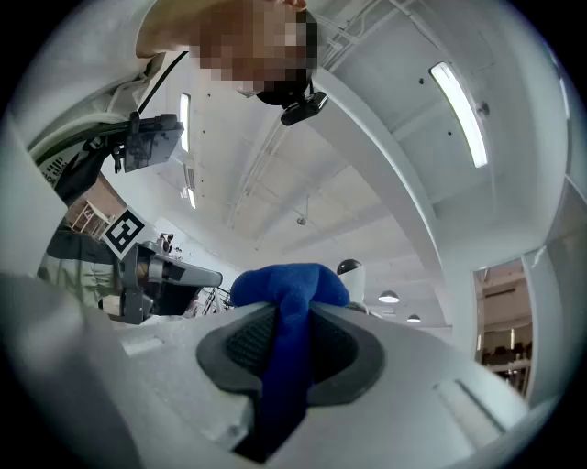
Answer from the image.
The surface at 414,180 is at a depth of 187 cm.
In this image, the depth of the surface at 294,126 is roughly 199 cm.
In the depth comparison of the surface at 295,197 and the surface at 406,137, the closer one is the surface at 406,137.
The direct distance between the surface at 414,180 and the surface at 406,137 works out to 76 cm.
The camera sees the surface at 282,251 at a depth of 536 cm.
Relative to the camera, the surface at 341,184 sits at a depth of 254 cm.
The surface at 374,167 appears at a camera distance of 77 cm.
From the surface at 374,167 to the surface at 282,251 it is 482 cm.
